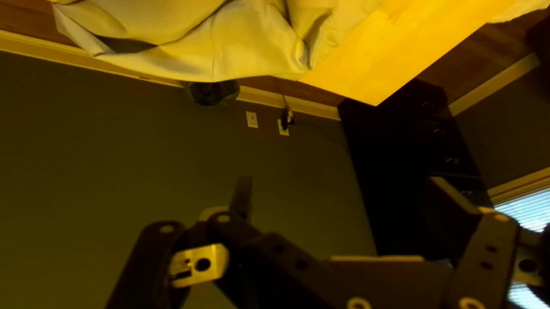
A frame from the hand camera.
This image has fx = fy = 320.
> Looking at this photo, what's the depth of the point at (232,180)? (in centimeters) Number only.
161.1
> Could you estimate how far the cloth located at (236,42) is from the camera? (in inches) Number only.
11.8
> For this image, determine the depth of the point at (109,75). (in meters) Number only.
1.519
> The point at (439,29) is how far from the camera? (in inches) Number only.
14.1
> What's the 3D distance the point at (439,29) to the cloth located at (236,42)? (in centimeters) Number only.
23.3
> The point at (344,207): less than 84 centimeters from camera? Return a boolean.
False
